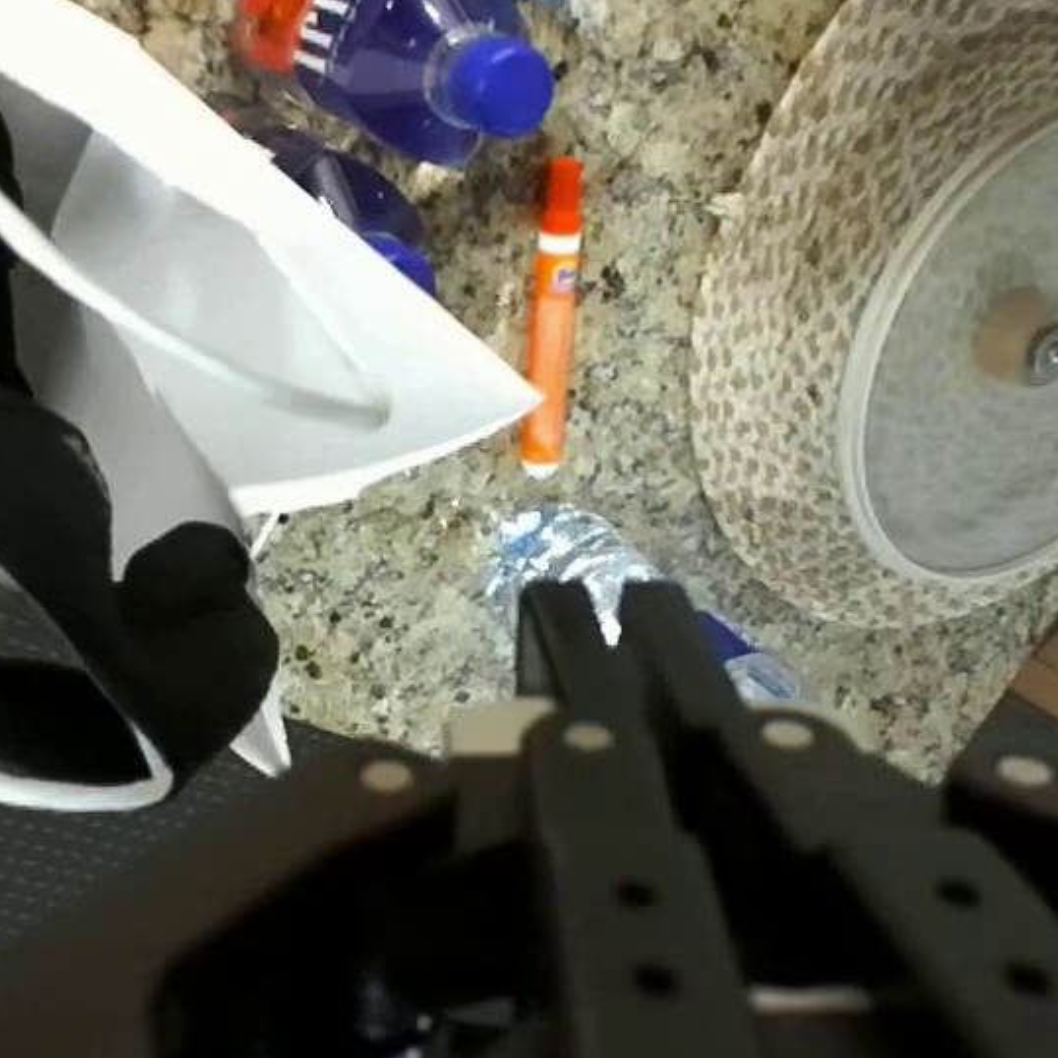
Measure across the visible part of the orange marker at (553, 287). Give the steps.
Real span ≈ 12.9 cm
Opposite edges: (538, 477), (565, 157)
Span in pixels = √((565 - 538)² + (477 - 157)²) = 321 px
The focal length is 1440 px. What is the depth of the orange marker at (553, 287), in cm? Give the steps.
Depth = focal length · real span / span in pixels = 1440 · 12.9 / 321 = 57.9 cm
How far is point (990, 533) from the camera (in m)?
0.74
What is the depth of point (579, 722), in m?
0.13
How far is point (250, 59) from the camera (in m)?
0.56
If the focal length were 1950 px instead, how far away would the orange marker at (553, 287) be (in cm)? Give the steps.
Depth = focal length · real span / span in pixels = 1950 · 12.9 / 321 = 78.4 cm
